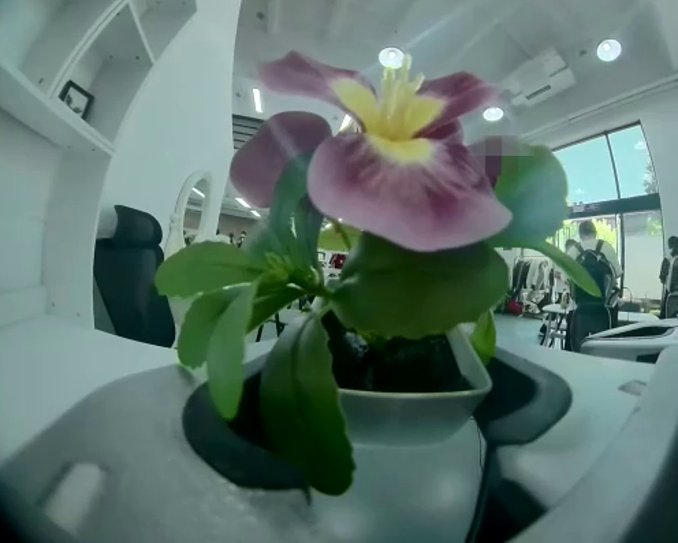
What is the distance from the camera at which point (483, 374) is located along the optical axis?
0.214 feet

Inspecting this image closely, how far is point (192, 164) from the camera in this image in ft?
4.177

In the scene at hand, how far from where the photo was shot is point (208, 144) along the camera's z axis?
56.20 inches

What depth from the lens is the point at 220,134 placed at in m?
1.613

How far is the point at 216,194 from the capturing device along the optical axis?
1.977 meters

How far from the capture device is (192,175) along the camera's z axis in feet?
4.334

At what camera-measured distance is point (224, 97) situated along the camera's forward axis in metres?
1.359

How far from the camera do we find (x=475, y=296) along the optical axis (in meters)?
0.065

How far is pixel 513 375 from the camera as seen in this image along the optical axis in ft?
0.193
